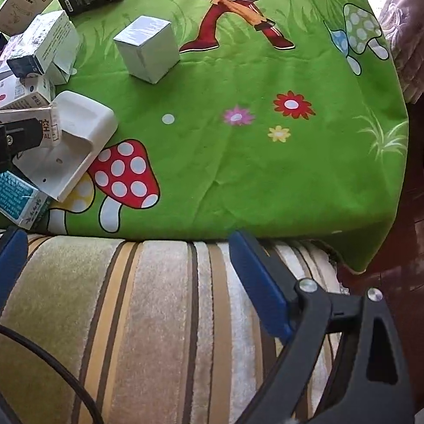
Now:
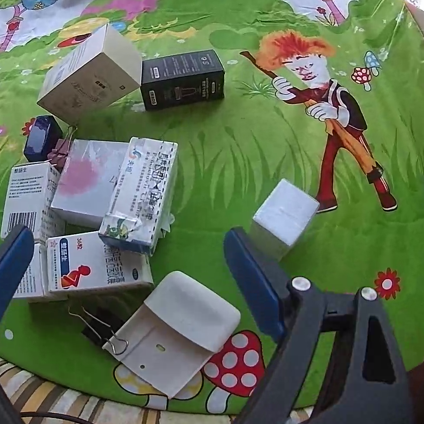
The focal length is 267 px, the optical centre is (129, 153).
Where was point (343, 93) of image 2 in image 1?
out of view
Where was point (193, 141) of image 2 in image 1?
[97, 26]
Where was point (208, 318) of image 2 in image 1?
[87, 116]
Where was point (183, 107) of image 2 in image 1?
[94, 9]
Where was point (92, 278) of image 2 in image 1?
[5, 99]
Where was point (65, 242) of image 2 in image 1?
out of view
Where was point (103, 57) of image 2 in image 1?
out of view
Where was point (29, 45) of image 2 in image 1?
out of view
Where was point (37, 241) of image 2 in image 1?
out of view
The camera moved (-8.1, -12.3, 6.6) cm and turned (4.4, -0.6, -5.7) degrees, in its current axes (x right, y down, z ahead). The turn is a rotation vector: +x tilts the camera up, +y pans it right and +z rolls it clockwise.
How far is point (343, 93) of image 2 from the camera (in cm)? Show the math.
In image 1: out of view, so can't triangulate
Depth by eye ≈ 23.2 cm
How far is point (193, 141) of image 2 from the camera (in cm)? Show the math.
In image 1: (97, 26)
Lens distortion: too large to triangulate
Depth by eye ≈ 24.2 cm
